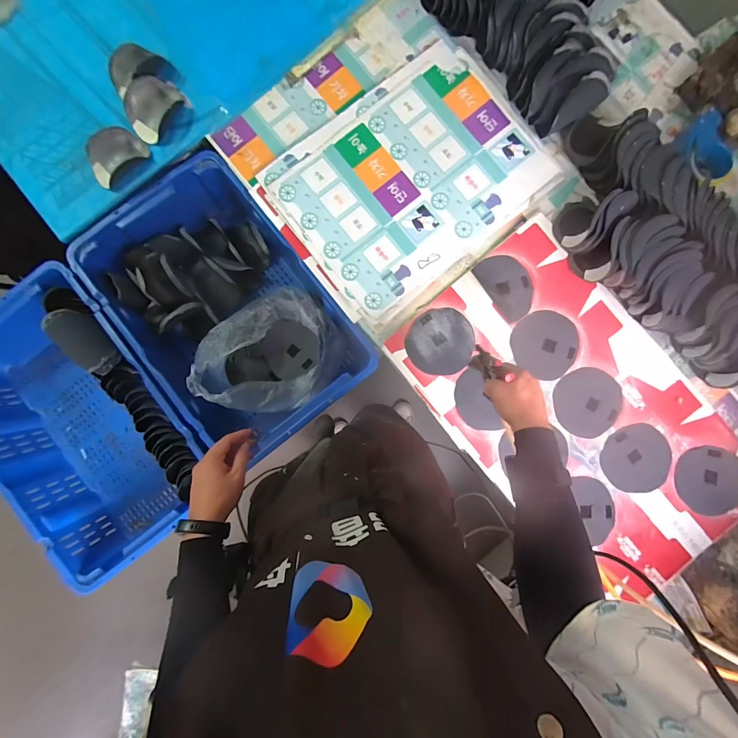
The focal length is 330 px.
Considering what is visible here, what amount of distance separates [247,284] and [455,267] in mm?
532

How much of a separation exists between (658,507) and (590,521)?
156mm

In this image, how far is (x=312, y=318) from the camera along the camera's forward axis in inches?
32.76

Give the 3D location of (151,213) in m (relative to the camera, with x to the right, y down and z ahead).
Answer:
(-0.533, -0.381, 0.818)

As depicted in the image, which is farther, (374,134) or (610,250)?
(374,134)

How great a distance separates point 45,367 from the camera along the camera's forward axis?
936 millimetres

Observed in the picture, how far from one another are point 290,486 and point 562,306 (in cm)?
68.2

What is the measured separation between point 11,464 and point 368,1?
4.657 ft

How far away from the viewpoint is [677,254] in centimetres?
66.3

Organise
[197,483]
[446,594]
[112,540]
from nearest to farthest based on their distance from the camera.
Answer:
[446,594]
[197,483]
[112,540]

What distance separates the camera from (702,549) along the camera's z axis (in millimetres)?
741

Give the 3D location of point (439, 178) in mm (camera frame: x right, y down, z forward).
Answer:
(164, -441, 773)

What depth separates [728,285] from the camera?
2.187 feet

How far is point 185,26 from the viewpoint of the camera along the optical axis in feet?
2.68

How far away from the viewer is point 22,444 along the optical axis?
867 mm

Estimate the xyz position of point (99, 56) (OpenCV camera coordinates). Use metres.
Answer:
(-0.662, -0.768, 0.820)

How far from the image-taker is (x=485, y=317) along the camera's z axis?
2.481 ft

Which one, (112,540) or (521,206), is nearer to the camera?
(521,206)

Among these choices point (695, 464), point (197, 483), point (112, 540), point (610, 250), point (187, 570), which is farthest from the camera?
point (112, 540)

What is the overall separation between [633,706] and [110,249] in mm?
1119

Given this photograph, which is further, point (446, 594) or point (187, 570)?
point (187, 570)

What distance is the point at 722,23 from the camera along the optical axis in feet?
2.63

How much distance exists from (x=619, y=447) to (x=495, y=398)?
43.8 cm
